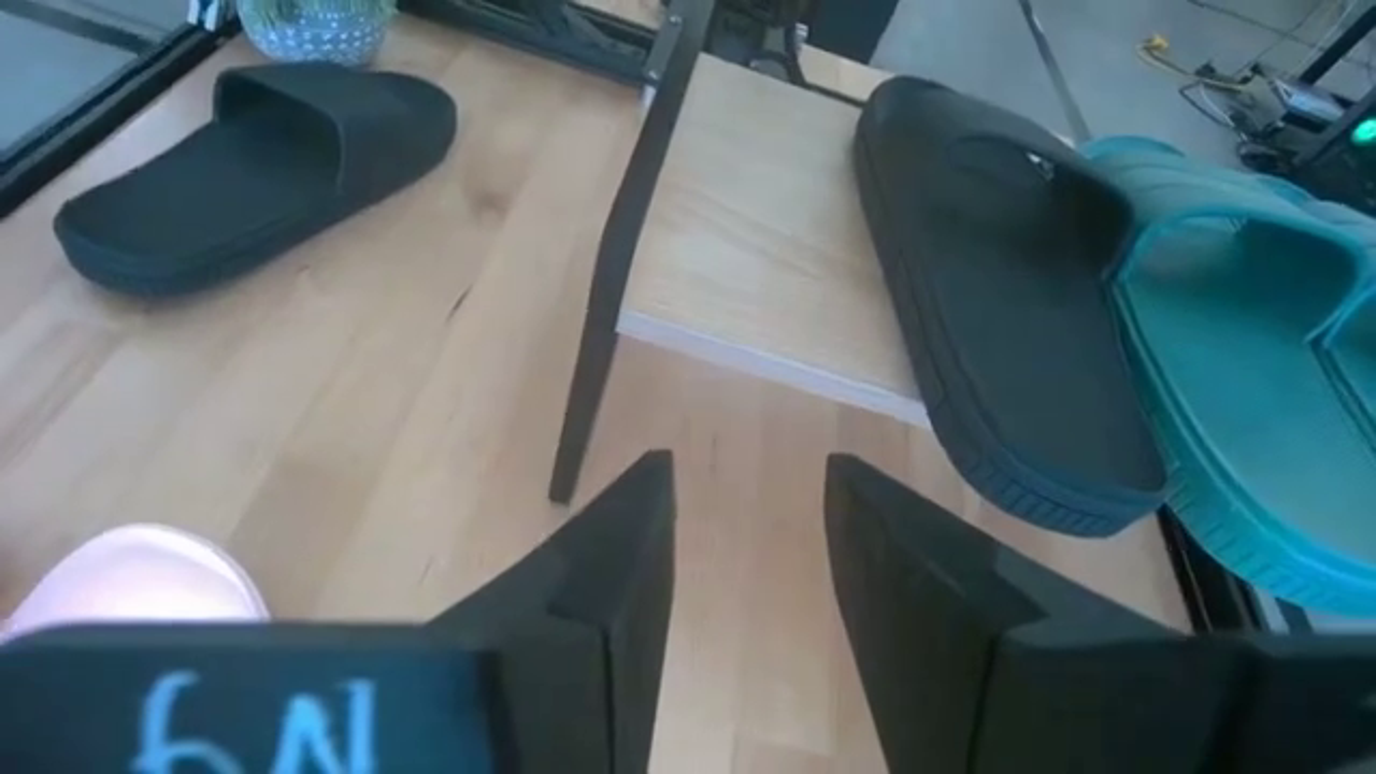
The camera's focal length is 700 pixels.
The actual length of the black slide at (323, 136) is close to 9.0in.
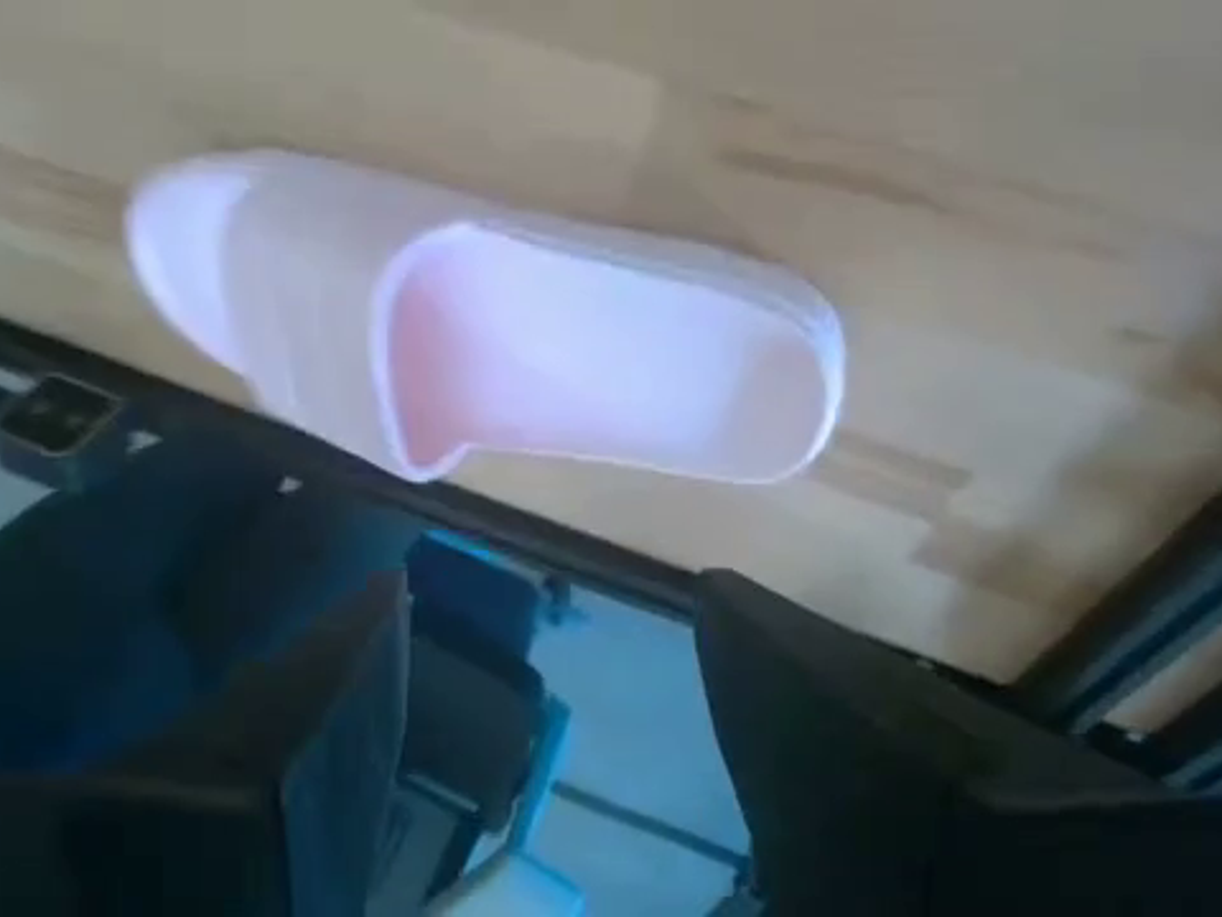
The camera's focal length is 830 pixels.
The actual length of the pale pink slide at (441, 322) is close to 9.8in.
